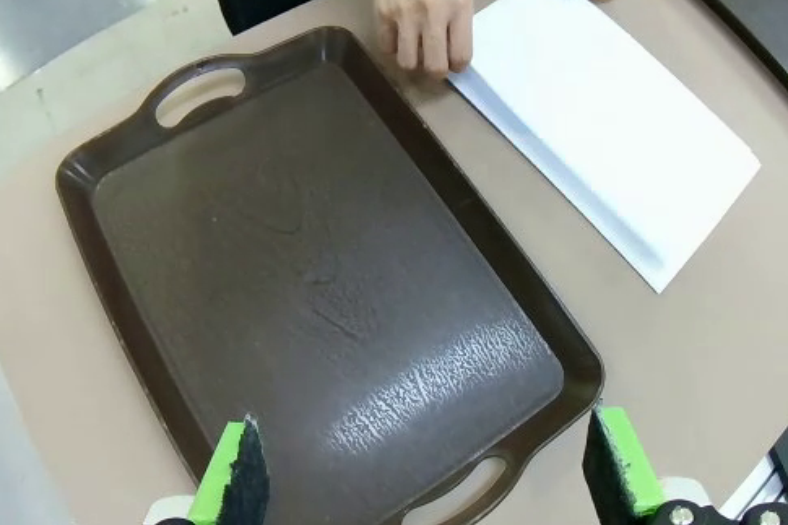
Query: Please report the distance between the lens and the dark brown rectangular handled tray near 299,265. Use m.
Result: 0.440
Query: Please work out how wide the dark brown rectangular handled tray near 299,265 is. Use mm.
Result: 288
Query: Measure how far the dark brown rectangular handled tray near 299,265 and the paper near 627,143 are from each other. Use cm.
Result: 32.3
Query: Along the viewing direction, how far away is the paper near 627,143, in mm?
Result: 525
